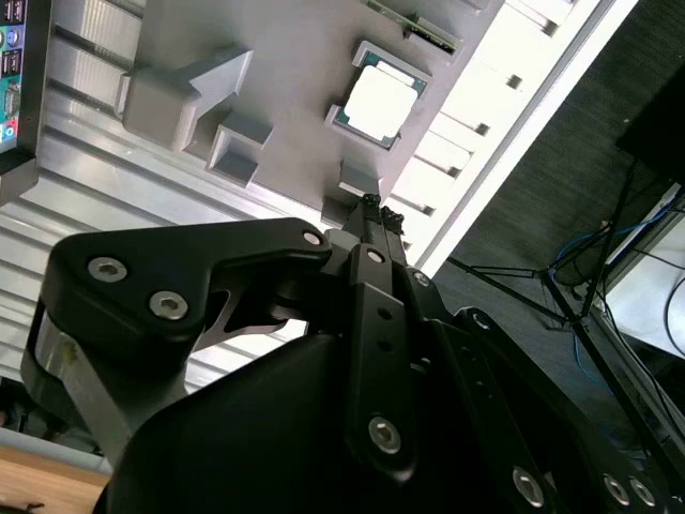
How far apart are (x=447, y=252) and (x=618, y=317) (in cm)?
120.1

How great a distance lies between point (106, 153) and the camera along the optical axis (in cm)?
35.3

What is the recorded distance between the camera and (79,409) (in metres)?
0.075

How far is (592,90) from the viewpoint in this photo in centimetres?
109.1

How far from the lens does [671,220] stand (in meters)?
1.122

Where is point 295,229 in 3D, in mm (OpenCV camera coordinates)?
(-12, -7, 113)

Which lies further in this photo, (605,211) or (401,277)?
(605,211)

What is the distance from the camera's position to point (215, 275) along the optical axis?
0.292ft

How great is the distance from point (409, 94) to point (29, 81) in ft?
0.905

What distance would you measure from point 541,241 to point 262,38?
125.9cm

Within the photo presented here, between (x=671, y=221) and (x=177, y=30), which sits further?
(x=671, y=221)

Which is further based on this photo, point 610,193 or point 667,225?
point 610,193

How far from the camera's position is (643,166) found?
3.887ft

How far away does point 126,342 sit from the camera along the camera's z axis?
68 millimetres

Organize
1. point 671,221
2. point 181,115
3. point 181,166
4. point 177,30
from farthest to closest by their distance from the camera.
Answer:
point 671,221
point 181,166
point 177,30
point 181,115

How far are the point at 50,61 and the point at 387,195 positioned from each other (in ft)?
0.906

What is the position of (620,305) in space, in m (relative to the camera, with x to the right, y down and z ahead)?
(0.849, 0.154, 1.277)

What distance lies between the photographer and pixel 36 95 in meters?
0.311

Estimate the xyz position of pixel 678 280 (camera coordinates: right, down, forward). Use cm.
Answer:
(98.2, 7.3, 122.2)

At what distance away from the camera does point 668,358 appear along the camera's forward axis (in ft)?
4.955

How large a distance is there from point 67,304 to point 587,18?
0.351 metres

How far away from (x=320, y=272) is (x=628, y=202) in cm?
142.0

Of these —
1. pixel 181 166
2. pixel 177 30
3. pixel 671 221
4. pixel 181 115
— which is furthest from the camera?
pixel 671 221
